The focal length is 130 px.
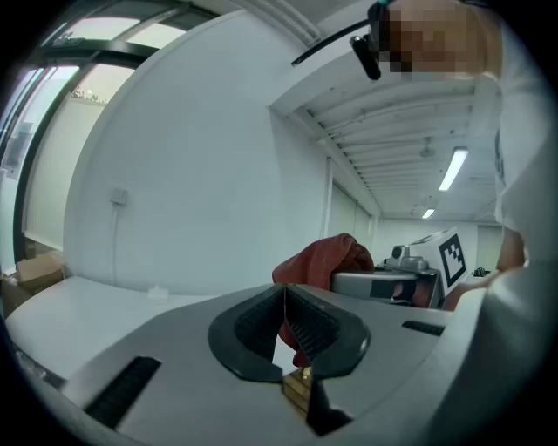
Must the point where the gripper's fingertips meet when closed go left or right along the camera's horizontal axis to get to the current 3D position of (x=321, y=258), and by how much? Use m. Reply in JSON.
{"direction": "right", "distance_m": 0.038}

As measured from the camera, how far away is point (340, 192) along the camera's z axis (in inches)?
96.71

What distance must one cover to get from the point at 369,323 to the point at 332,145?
1984mm

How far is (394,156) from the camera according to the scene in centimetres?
148.0

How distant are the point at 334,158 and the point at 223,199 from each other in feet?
5.451

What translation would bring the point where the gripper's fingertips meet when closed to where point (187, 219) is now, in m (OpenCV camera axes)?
(-0.559, -0.070, 0.575)

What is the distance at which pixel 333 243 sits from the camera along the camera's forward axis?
0.146 meters

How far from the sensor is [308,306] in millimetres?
83

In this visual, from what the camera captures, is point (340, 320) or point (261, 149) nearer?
point (340, 320)

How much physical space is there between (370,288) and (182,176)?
93.0 centimetres

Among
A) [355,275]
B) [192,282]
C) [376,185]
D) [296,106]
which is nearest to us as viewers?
[355,275]

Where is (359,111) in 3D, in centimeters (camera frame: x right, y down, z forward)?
(85.0, -118.9, 102.6)

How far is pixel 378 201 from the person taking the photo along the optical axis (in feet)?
10.972

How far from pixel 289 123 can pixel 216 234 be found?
1289 mm

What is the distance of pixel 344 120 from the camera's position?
1217mm

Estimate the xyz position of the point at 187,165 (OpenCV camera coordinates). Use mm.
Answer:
(-563, -345, 663)

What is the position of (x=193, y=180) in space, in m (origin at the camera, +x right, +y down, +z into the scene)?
(-0.529, -0.251, 0.697)

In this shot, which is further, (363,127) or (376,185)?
(376,185)

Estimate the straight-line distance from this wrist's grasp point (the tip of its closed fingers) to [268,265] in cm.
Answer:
103.7

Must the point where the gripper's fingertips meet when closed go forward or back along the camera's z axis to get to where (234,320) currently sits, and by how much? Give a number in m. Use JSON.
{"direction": "back", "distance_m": 0.055}

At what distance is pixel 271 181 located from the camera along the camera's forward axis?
42.91 inches

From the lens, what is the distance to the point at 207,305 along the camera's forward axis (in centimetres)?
6.7

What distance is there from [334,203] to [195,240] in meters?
2.207

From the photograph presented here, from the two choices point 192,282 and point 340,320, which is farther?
point 192,282

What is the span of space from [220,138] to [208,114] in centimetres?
20.7

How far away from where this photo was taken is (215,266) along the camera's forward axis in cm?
79.1

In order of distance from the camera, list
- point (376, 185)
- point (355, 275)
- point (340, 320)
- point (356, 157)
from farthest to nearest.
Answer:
1. point (376, 185)
2. point (356, 157)
3. point (355, 275)
4. point (340, 320)
